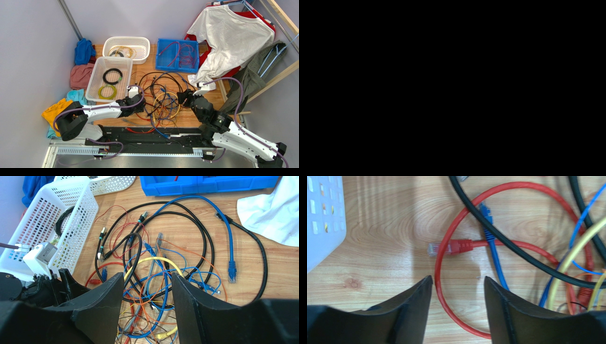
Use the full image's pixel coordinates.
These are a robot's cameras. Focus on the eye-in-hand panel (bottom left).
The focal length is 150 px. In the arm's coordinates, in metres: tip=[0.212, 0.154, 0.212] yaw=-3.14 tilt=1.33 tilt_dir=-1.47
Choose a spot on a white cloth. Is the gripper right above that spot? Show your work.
White cloth: pixel (273, 215)
Going straight down, the gripper lands at: (183, 304)
Gap right in the picture: about 0.188 m
Gap up in the picture: about 0.145 m
Picture right, in the arm's axes = (cos(yaw), sin(yaw)) = (cos(-3.14), sin(-3.14)) = (-1.000, -0.002)
Picture up, in the arm's axes = (-sin(yaw), cos(yaw)) = (0.002, -1.000)
Move = gap right * picture right + gap up * picture up = 0.188 * (-1.000, -0.002) + 0.145 * (0.002, -1.000) = (-0.188, -0.145) m
New position = tip + move = (0.212, 0.154) + (-0.188, -0.145) = (0.024, 0.009) m
Distance to move = sqrt((-0.188)^2 + (-0.145)^2) = 0.237 m
Lined up (within 0.02 m)? 0.237 >= 0.02, so no
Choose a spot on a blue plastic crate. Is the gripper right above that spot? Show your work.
Blue plastic crate: pixel (210, 183)
Going straight down, the gripper lands at: (183, 304)
Gap right in the picture: about 0.097 m
Gap up in the picture: about 0.257 m
Picture right, in the arm's axes = (cos(yaw), sin(yaw)) = (cos(-3.14), sin(-3.14)) = (-1.000, -0.002)
Picture up, in the arm's axes = (-sin(yaw), cos(yaw)) = (0.002, -1.000)
Move = gap right * picture right + gap up * picture up = 0.097 * (-1.000, -0.002) + 0.257 * (0.002, -1.000) = (-0.096, -0.257) m
New position = tip + move = (0.212, 0.154) + (-0.096, -0.257) = (0.116, -0.103) m
Distance to move = sqrt((-0.096)^2 + (-0.257)^2) = 0.274 m
Lined up (within 0.02 m)? 0.274 >= 0.02, so no
